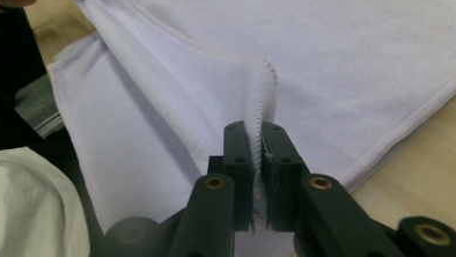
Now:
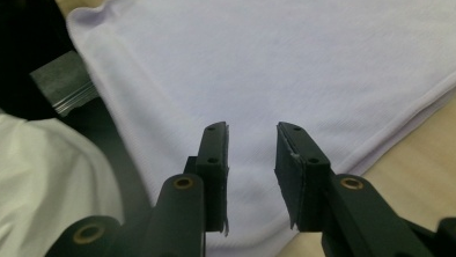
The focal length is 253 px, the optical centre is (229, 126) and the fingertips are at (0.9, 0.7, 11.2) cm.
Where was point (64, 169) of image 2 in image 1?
[27, 211]
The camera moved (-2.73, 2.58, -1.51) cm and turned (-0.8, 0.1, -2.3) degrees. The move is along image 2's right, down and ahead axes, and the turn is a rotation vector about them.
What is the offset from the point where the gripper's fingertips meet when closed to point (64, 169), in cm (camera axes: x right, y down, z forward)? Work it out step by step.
Match in image 1: (27, 211)
Lens distortion: small
Corrected for the turn = (27, 211) rotated by (0.8, -0.1, 2.3) degrees = (24, 199)
Disparity in x = 24 - 64 = -40 px
Pixels from centre = 24 - 229 = -205 px
Depth = (focal length * move right - pixels from centre * move ahead) / disparity = (253 * (-2.73) - (-205) * (-1.51)) / (-40) = (-690.69 - 309.55) / (-40) = -1000.24 / (-40) = 25.0 cm
Right of the camera ≈ -16.6 cm
Down from the camera ≈ 4.3 cm
Offset = (right, down, depth) - fingertips = (-16.6, 4.3, 25.0) - (0.9, 0.7, 11.2) = (-17.5, 3.6, 13.8) cm
Between the fingers? no
